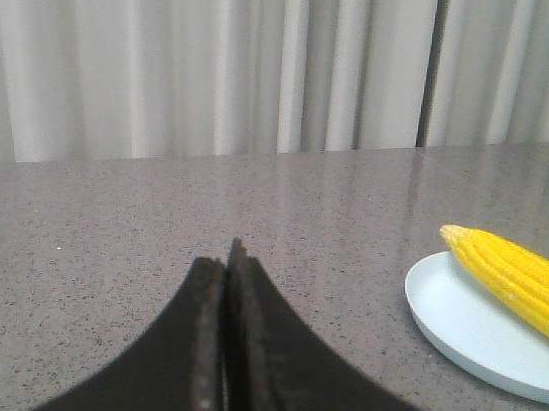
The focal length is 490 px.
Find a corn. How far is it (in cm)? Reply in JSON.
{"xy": [513, 272], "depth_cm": 39.4}
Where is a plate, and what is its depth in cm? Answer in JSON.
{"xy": [476, 332], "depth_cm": 38.5}
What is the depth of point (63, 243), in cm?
51.6
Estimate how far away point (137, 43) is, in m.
0.71
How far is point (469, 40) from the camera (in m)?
0.80
